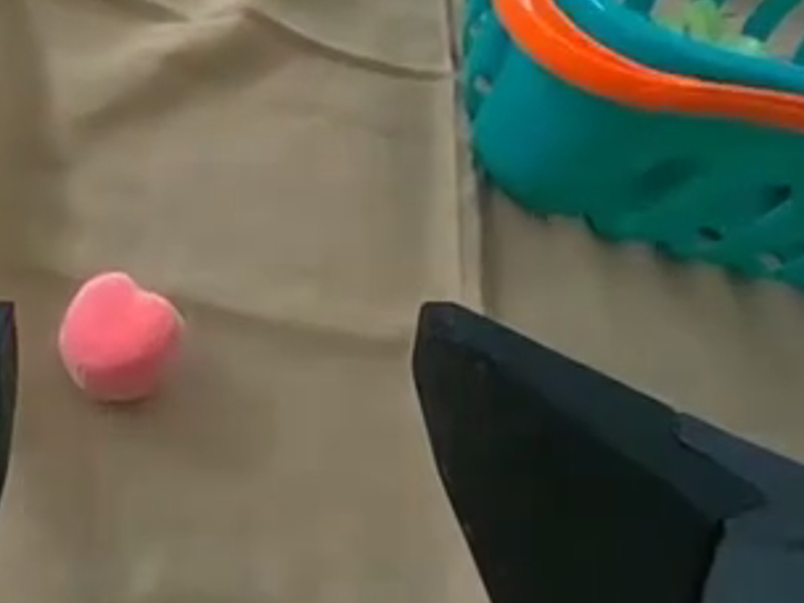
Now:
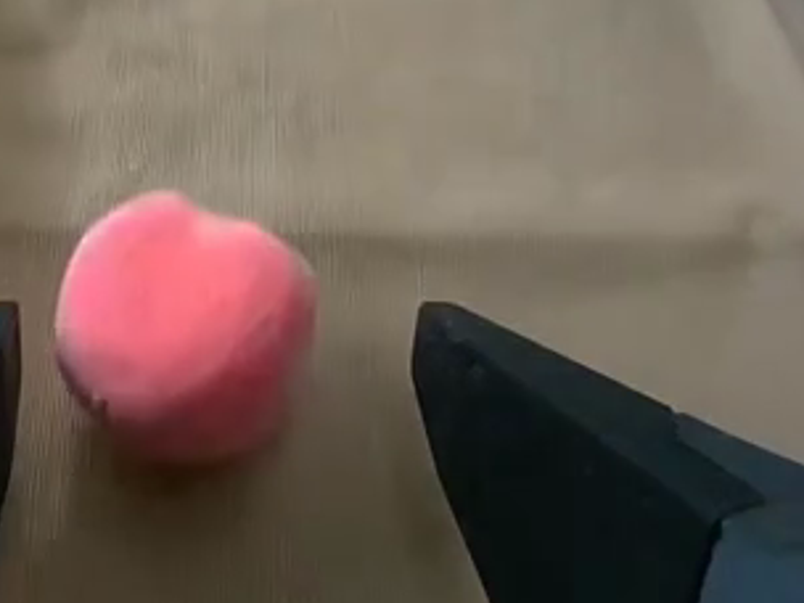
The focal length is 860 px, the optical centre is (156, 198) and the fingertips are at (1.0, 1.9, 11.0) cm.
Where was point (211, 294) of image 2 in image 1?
[134, 325]
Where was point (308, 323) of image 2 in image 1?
[177, 344]
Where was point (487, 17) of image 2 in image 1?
[313, 195]
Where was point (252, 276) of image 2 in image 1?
[155, 320]
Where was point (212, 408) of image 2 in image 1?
[129, 375]
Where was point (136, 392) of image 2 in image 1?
[96, 362]
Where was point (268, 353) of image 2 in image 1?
[156, 354]
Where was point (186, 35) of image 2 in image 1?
[146, 175]
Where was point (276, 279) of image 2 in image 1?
[165, 322]
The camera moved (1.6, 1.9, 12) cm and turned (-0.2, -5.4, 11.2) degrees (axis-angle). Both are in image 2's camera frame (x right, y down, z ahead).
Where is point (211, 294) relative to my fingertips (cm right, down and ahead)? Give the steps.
Same point in image 1: (134, 325)
Lens distortion: small, but the parallax is too slight for a reliable depth
Estimated depth ~ 9.8 cm
Right of the camera = (x - centre x) * depth / focal length = (211 - 156) * 9.8 / 860 = 0.6 cm
Down from the camera = (y - centre y) * depth / focal length = (294 - 198) * 9.8 / 860 = 1.1 cm
From the fingertips = (right, down, depth) - fingertips = (0.6, 1.1, 9.8) - (1.0, 1.9, 11.0) = (-0.4, -0.8, -1.2) cm
Between the fingers? maybe
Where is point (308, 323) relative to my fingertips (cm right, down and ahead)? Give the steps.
Same point in image 1: (177, 344)
Lens distortion: small, but the parallax is too slight for a reliable depth
Estimated depth ~ 10.4 cm
Right of the camera = (x - centre x) * depth / focal length = (308 - 156) * 10.4 / 860 = 1.8 cm
Down from the camera = (y - centre y) * depth / focal length = (323 - 198) * 10.4 / 860 = 1.5 cm
From the fingertips = (right, down, depth) - fingertips = (1.8, 1.5, 10.4) - (1.0, 1.9, 11.0) = (0.8, -0.4, -0.6) cm
Between the fingers? yes
